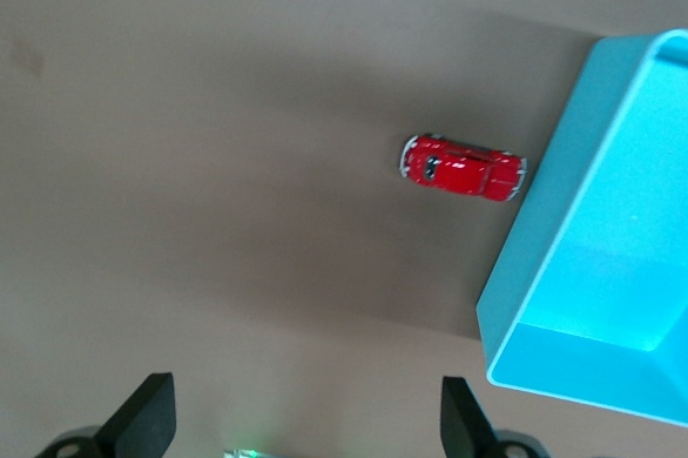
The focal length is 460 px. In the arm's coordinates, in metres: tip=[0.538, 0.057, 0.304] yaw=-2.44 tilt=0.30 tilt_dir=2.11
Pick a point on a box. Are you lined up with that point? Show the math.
Box: at (620, 280)
Going straight down, the gripper lands at: (342, 158)
Error right in the picture ~ 0.297 m
Error up in the picture ~ -0.135 m
Picture right, in the arm's axes = (cos(yaw), sin(yaw)) = (cos(-2.44), sin(-2.44)) = (-0.764, -0.645)
Picture up, in the arm's axes = (-sin(yaw), cos(yaw)) = (0.645, -0.764)
Move = error right * picture right + error up * picture up = 0.297 * (-0.764, -0.645) + (-0.135) * (0.645, -0.764) = (-0.314, -0.088) m
New position = tip + move = (0.538, 0.057) + (-0.314, -0.088) = (0.224, -0.031) m
Distance to move = sqrt((-0.314)**2 + (-0.088)**2) = 0.326 m
Lined up (within 0.02 m)? 0.326 >= 0.02, so no
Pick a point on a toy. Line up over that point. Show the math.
Toy: at (461, 168)
Going straight down, the gripper lands at: (342, 158)
Error right in the picture ~ 0.108 m
Error up in the picture ~ -0.001 m
Picture right, in the arm's axes = (cos(yaw), sin(yaw)) = (cos(-2.44), sin(-2.44)) = (-0.764, -0.645)
Picture up, in the arm's axes = (-sin(yaw), cos(yaw)) = (0.645, -0.764)
Move = error right * picture right + error up * picture up = 0.108 * (-0.764, -0.645) + (-0.001) * (0.645, -0.764) = (-0.083, -0.069) m
New position = tip + move = (0.538, 0.057) + (-0.083, -0.069) = (0.455, -0.012) m
Distance to move = sqrt((-0.083)**2 + (-0.069)**2) = 0.108 m
Lined up to begin with (within 0.02 m)? 0.108 >= 0.02, so no
